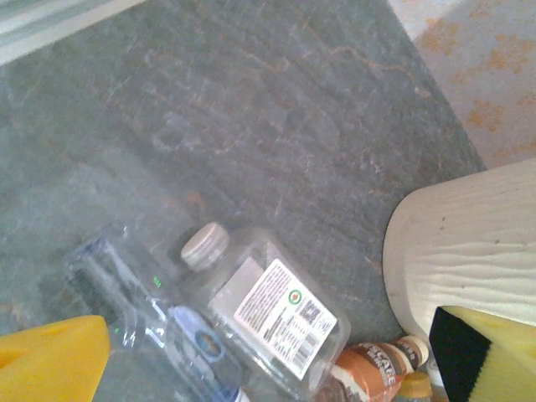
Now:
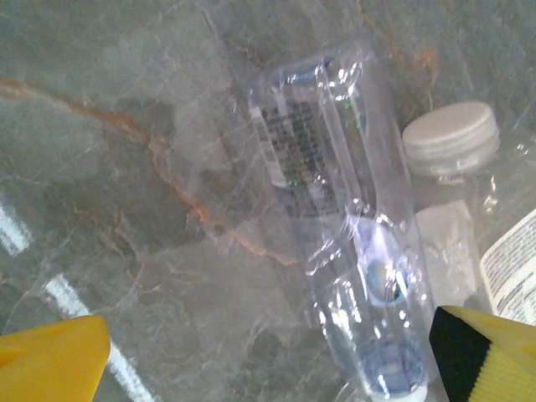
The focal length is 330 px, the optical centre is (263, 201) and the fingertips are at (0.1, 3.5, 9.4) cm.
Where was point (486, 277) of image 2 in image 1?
[243, 321]
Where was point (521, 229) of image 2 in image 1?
[261, 284]
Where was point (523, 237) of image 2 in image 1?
[266, 289]
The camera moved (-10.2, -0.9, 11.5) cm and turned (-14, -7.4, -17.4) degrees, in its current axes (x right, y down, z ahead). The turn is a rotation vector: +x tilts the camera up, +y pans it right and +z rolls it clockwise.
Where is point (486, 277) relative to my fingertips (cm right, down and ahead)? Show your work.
Match in image 1: (243, 321)
Lens distortion: small
Corrected for the turn = (243, 321) rotated by (14, 7.4, 17.4) degrees = (264, 232)
Shift in x = 264 - 486 = -222 px
Pixels from centre = 264 - 263 = 1 px
Depth = (focal length * move right - pixels from centre * move ahead) / shift = (330 * (-10.2) - 1 * 11.5) / (-222) = (-3366 - 11.5) / (-222) = -3377.5 / (-222) = 15.2 cm
Right of the camera = (x - centre x) * depth / focal length = (486 - 263) * 15.2 / 330 = 10.3 cm
Down from the camera = (y - centre y) * depth / focal length = (277 - 201) * 15.2 / 330 = 3.5 cm
Offset = (right, down, depth) - fingertips = (10.3, 3.5, 15.2) - (0.1, 3.5, 9.4) = (10.2, 0.0, 5.8) cm
If I closed now, would that point be between the fingertips? no
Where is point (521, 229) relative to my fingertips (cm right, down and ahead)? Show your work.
Match in image 1: (261, 284)
Lens distortion: small
Corrected for the turn = (261, 284) rotated by (14, 7.4, 17.4) degrees = (291, 205)
Shift in x = 291 - 521 = -230 px
Pixels from centre = 291 - 263 = 28 px
Depth = (focal length * move right - pixels from centre * move ahead) / shift = (330 * (-10.2) - 28 * 11.5) / (-230) = (-3366 - 322) / (-230) = -3688 / (-230) = 16.0 cm
Right of the camera = (x - centre x) * depth / focal length = (521 - 263) * 16.0 / 330 = 12.5 cm
Down from the camera = (y - centre y) * depth / focal length = (229 - 201) * 16.0 / 330 = 1.4 cm
Offset = (right, down, depth) - fingertips = (12.5, 1.4, 16.0) - (0.1, 3.5, 9.4) = (12.4, -2.1, 6.6) cm
If I closed now, would that point be between the fingertips? no
